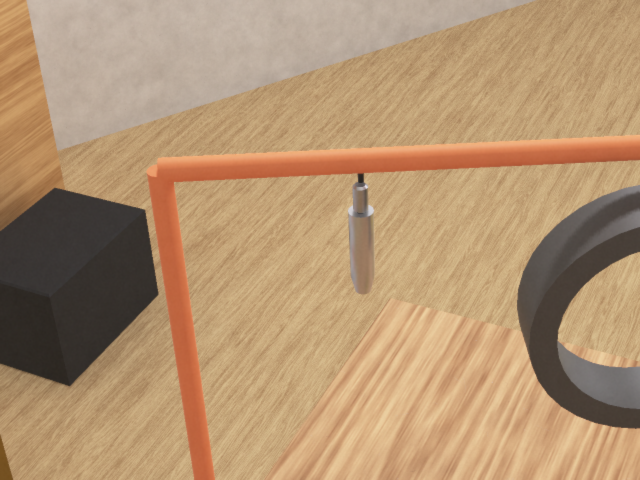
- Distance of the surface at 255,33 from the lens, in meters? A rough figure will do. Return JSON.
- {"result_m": 3.2}
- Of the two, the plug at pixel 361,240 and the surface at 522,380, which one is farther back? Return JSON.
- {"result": "surface at 522,380"}
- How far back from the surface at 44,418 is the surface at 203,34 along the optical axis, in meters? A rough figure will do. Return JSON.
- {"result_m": 0.9}
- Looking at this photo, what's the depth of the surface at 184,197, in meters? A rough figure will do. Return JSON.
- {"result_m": 2.8}
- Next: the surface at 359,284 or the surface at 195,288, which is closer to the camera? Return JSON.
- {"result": "surface at 359,284"}
